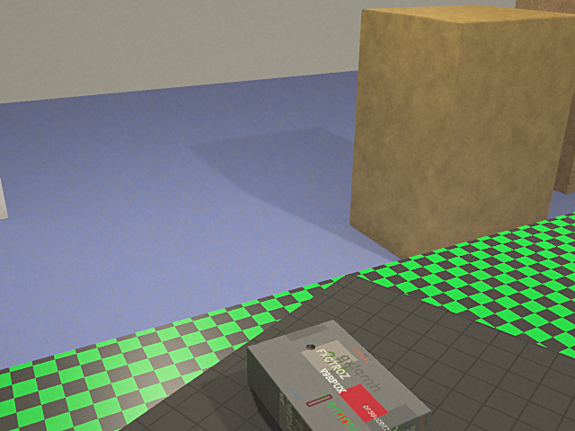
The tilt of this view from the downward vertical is 66 deg.
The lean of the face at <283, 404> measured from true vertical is 0 deg.
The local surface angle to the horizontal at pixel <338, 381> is 0 deg.
